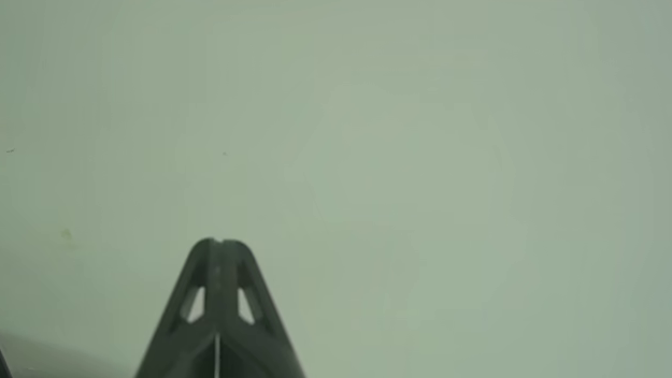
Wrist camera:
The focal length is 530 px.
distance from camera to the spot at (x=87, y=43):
531 mm
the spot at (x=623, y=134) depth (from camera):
642 mm
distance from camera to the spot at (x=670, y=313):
748 mm
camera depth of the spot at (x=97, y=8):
519 mm
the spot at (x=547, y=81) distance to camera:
612 mm
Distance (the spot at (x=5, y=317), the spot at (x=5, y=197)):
204 mm
